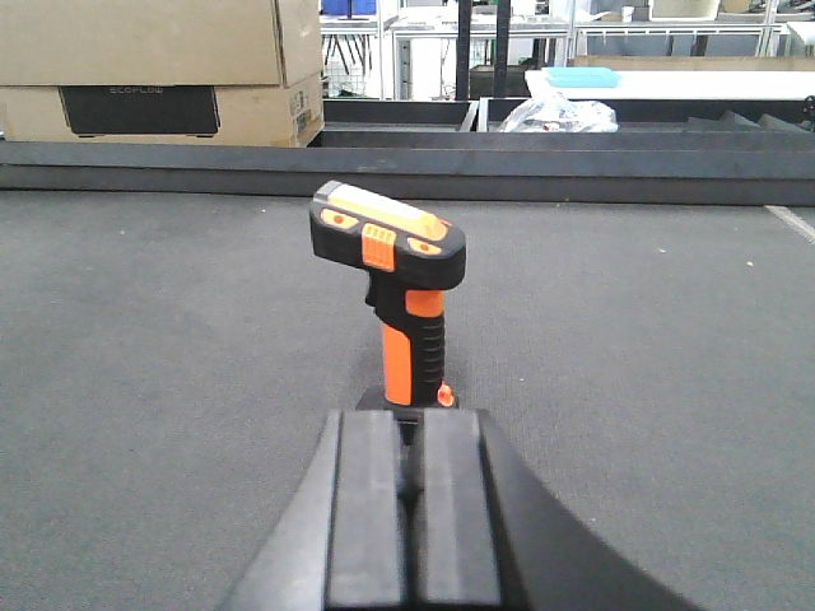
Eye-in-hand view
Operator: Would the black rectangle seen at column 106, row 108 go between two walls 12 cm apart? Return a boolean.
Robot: True
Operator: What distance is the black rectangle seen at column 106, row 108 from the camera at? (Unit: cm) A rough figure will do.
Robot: Roughly 98 cm.
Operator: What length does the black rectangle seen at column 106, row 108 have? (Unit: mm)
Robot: Roughly 238 mm.
